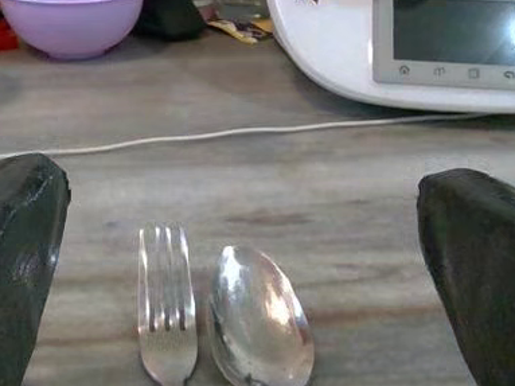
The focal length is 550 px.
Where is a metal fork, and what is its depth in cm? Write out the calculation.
Position in the image: (168, 326)
Edges: (140, 353), (197, 349)
Apparent size = √((197 - 140)² + (353 - 349)²) = 57 px
Physical size ≈ 2.2 cm
Distance = focal length · physical size / apparent size = 550 · 2.2 / 57 = 21.2 cm
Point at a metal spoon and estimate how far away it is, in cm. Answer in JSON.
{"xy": [262, 336], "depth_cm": 20.5}
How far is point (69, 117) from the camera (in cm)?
40.0
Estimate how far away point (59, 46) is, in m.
0.491
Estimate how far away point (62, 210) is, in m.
0.100
